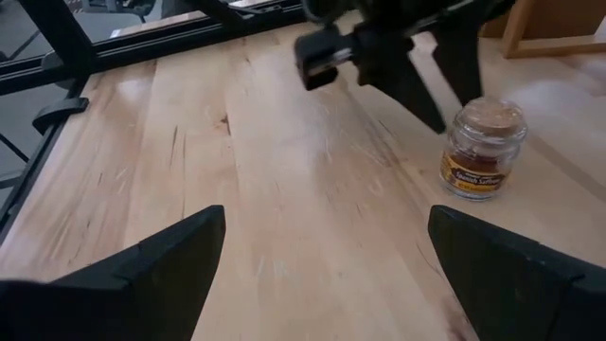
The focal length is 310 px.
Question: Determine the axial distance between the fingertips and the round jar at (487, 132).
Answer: 2.9 inches.

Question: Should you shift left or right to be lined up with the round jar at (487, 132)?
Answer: Should be right.

